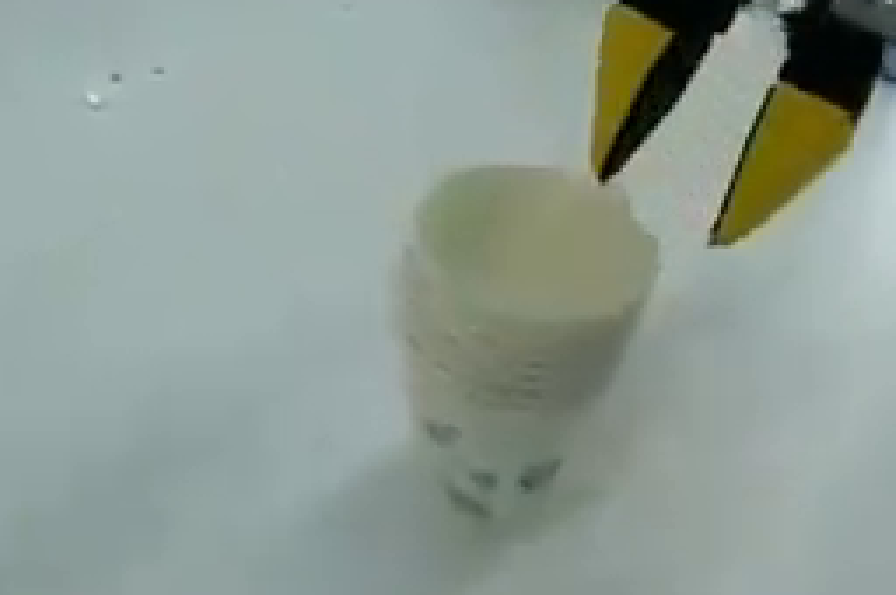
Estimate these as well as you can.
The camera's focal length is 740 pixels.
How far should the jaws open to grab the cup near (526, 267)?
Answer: 6.6 centimetres
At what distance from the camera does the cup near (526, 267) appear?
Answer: 23.4 centimetres
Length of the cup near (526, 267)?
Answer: 10.5 centimetres
